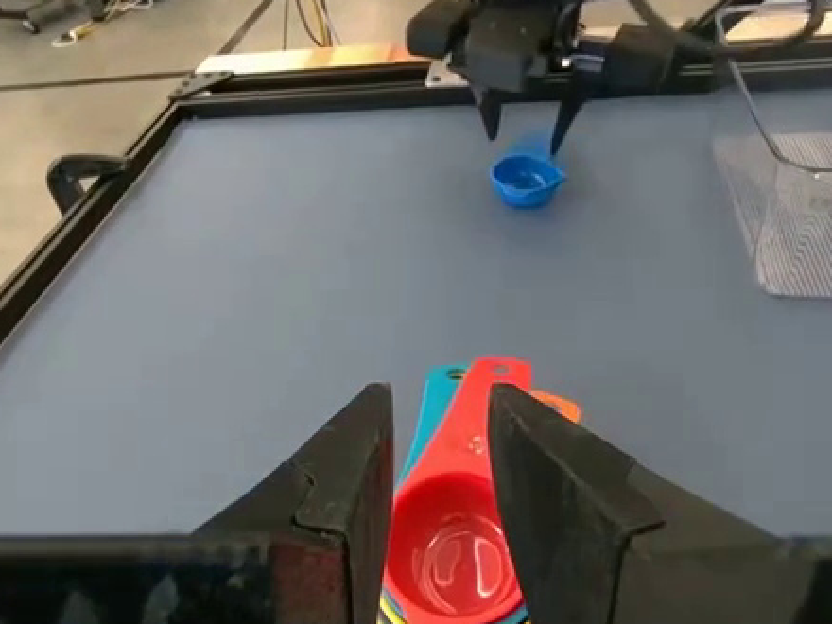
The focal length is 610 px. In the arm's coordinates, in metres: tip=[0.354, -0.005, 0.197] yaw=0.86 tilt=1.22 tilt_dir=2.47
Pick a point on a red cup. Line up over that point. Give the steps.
Red cup: pixel (452, 547)
Going straight down, the gripper lands: below the image
Gap right in the image ≈ 0.000 m
Gap up in the image ≈ 0.048 m
Image right, in the arm's axes = (cos(yaw), sin(yaw)) = (cos(0.86), sin(0.86)) = (0.652, 0.758)
Image up, in the arm's axes = (-sin(yaw), cos(yaw)) = (-0.758, 0.652)
Move = gap right × image right + gap up × image up = 0.000 × (0.652, 0.758) + 0.048 × (-0.758, 0.652) = (-0.036, 0.031) m
New position = tip + move = (0.354, -0.005) + (-0.036, 0.031) = (0.318, 0.026) m
Length of the move = √((-0.036)² + 0.031²) = 0.048 m
Already lined up (within 0.02 m)? 0.048 ≥ 0.02, so no
